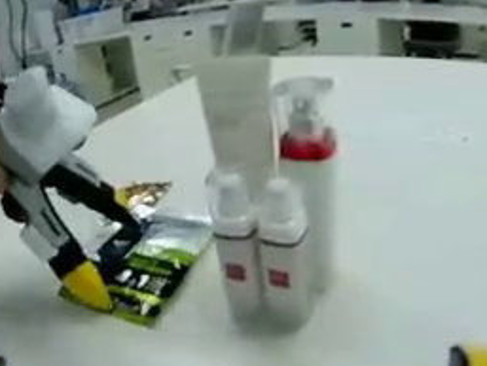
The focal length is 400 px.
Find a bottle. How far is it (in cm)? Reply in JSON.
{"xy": [283, 217], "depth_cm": 24.1}
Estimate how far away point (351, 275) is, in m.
0.32
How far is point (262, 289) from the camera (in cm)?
27.3
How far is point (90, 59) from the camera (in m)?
3.64
